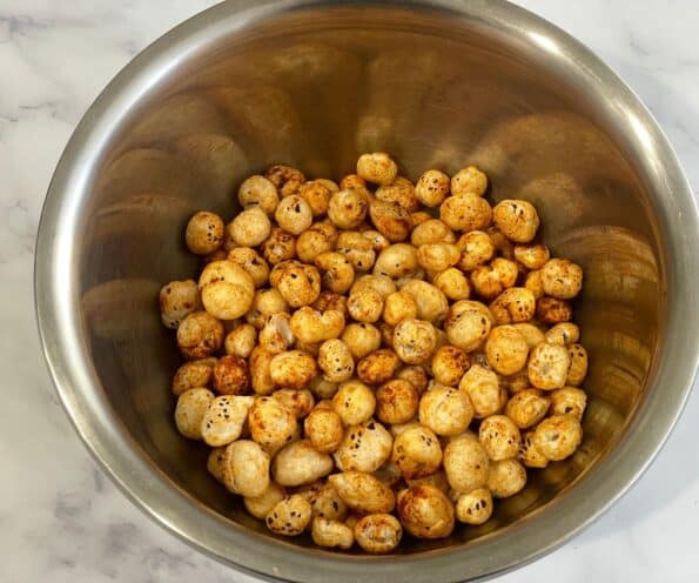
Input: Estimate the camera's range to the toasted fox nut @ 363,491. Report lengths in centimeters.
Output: It's roughly 42.1 cm from the lens.
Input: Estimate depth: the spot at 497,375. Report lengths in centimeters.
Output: I'd say 45.0 cm.
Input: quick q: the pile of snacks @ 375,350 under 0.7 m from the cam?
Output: Yes.
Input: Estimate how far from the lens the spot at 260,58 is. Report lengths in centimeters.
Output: That's 46.0 cm.
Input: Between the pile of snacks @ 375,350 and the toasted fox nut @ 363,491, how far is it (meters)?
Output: It comes to 0.056 m.
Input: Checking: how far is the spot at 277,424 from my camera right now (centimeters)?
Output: Approximately 42.4 cm.
